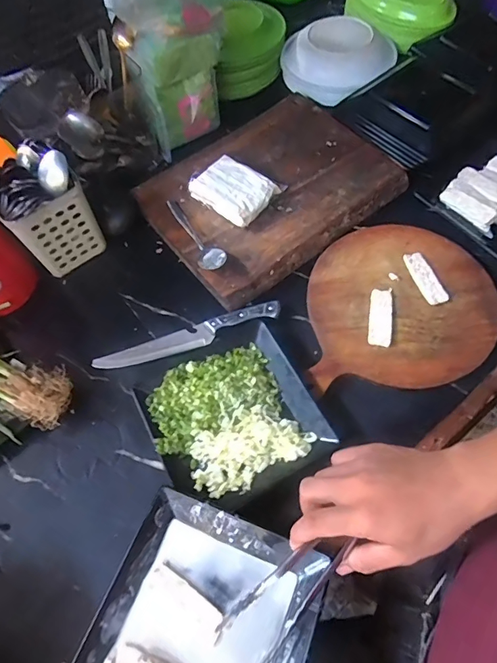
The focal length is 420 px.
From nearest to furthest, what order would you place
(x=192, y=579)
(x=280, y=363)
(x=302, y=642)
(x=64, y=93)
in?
(x=302, y=642) → (x=192, y=579) → (x=280, y=363) → (x=64, y=93)

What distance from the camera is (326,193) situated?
661mm

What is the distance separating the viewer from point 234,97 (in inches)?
31.79

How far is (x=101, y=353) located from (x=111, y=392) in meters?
0.067

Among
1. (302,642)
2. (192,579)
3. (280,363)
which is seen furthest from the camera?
(280,363)

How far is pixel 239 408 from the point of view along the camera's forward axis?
20.22 inches

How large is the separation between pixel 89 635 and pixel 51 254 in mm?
477

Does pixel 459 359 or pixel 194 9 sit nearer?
pixel 459 359

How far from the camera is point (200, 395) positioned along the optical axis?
52.0 cm

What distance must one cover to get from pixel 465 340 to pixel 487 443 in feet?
0.805

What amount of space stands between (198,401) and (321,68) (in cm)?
68.5

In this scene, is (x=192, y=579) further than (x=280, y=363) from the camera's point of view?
No

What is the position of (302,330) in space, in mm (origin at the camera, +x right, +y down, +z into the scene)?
(76, -1, 600)

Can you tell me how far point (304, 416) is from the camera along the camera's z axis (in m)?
0.517

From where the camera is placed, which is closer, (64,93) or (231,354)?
(231,354)

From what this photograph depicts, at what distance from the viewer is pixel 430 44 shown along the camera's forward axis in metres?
0.775

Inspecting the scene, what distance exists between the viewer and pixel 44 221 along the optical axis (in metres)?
0.569

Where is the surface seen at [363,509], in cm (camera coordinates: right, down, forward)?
(9.5, 14.6, 34.7)

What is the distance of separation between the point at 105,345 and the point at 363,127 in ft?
1.811

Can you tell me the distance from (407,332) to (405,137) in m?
0.329

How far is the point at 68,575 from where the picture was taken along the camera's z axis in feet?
1.586

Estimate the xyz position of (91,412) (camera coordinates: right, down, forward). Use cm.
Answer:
(-21.0, 10.9, 56.5)

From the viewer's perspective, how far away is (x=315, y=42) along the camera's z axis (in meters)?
0.817
